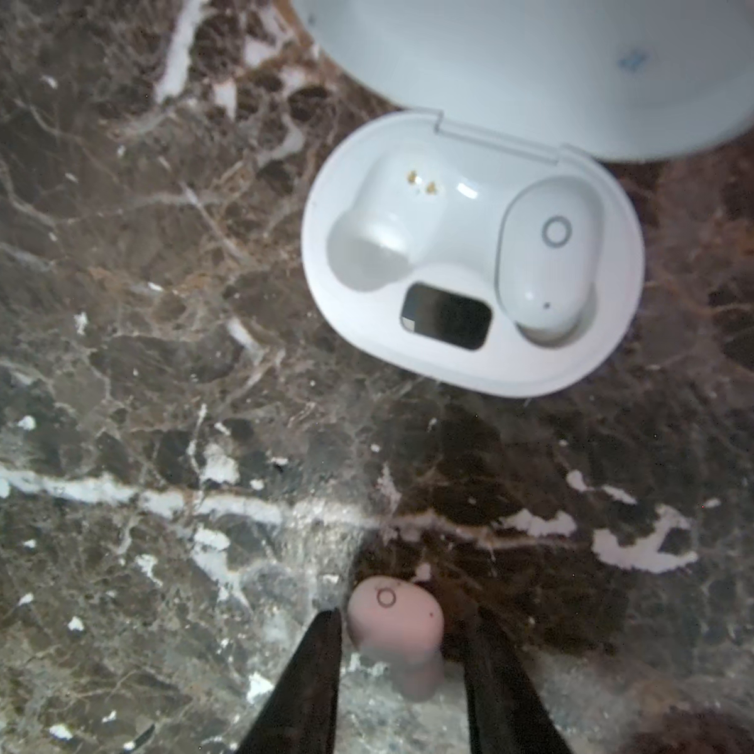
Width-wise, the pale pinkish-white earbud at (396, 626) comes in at 0.019 metres.
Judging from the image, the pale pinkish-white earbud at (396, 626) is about 0.028 metres long.
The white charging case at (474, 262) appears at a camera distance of 0.073 metres.
